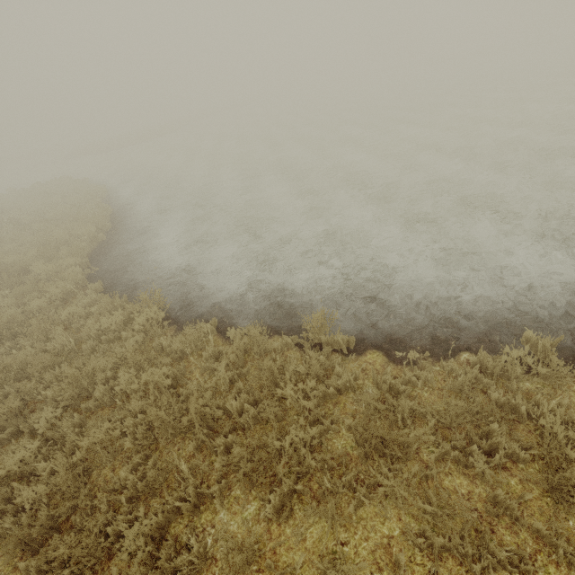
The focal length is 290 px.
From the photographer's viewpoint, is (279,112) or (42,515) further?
(279,112)

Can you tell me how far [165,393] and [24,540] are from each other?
84.0 inches

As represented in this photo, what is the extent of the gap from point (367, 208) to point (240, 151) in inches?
653

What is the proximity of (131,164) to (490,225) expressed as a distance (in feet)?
96.6

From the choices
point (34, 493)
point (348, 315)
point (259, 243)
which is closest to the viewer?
point (34, 493)

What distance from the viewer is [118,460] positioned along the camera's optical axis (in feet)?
13.7

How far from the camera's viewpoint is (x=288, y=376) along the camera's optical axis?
14.1ft

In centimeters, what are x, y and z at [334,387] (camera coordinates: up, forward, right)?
(-149, 429, 70)

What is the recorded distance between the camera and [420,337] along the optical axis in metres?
5.05

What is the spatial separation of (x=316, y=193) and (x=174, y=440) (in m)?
10.4

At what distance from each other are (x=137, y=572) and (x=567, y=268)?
27.7 ft

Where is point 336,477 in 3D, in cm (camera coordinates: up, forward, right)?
(-234, 354, 60)

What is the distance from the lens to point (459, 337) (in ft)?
16.1

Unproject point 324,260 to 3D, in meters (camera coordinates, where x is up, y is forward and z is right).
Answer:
(0.74, 7.80, 1.01)

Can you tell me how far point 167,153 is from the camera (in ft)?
94.8

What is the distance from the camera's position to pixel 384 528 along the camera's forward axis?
308 cm

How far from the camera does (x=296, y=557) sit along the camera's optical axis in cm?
303

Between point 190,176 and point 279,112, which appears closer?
point 190,176

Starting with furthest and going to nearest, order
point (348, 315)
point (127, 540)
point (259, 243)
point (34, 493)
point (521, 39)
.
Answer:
point (521, 39)
point (259, 243)
point (348, 315)
point (34, 493)
point (127, 540)

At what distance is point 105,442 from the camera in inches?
161

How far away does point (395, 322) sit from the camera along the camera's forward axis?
5.45 metres

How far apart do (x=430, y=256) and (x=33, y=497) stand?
835cm

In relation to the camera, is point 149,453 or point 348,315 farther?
point 348,315
